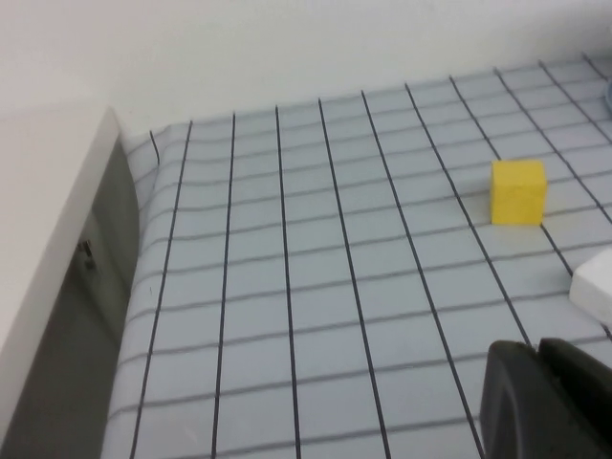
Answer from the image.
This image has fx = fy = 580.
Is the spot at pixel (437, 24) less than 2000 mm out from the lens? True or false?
true
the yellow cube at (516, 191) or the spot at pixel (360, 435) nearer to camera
The spot at pixel (360, 435) is the nearer one.
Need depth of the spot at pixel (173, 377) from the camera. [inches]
Estimated at 15.4 in.
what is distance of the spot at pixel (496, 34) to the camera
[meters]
The camera is 0.678 m from the spot at pixel (496, 34).
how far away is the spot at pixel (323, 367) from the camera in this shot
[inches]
That's 15.0 in.
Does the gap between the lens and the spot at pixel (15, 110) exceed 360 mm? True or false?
true
